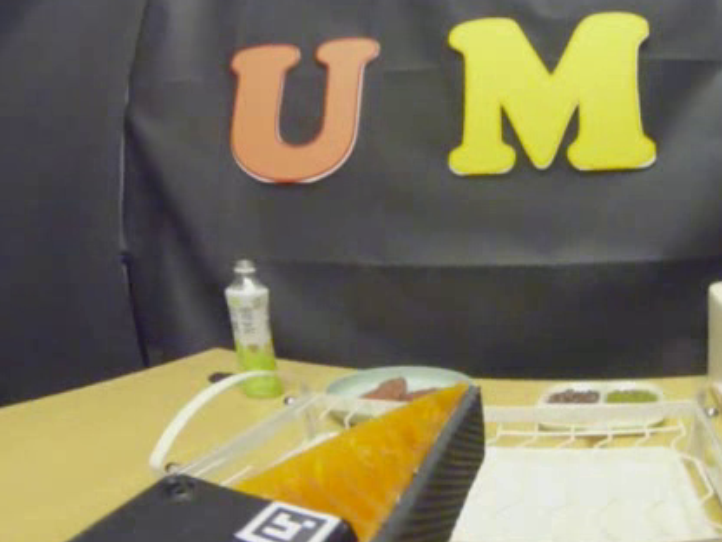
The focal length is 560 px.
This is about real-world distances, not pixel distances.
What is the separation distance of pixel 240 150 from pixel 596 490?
898mm

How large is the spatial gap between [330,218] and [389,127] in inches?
8.22

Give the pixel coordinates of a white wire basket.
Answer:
[266,438]

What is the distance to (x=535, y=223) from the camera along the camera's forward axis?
0.877 metres

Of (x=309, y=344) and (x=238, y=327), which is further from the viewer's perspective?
(x=309, y=344)

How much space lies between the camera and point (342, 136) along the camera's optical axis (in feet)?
3.236

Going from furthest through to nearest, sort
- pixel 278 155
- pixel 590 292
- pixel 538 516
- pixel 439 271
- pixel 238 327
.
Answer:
pixel 278 155 > pixel 439 271 > pixel 590 292 > pixel 238 327 > pixel 538 516

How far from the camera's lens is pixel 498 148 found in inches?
35.08

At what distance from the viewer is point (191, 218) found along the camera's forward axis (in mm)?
1107

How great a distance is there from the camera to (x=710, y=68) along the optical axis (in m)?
0.748

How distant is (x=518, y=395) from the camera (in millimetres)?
747

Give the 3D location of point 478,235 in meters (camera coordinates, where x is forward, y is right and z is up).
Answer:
(0.912, 0.195, 0.068)

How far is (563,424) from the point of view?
0.550m

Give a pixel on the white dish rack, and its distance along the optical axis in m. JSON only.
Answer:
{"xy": [608, 506], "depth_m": 0.398}

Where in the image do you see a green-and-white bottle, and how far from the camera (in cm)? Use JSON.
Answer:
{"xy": [249, 334], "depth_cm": 74.1}

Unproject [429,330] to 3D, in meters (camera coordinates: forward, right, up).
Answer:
(0.953, 0.112, -0.115)

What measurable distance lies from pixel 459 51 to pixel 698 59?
42.9 cm

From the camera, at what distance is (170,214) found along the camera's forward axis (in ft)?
3.676

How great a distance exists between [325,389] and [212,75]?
2.370 ft

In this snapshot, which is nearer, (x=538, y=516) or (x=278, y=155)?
(x=538, y=516)
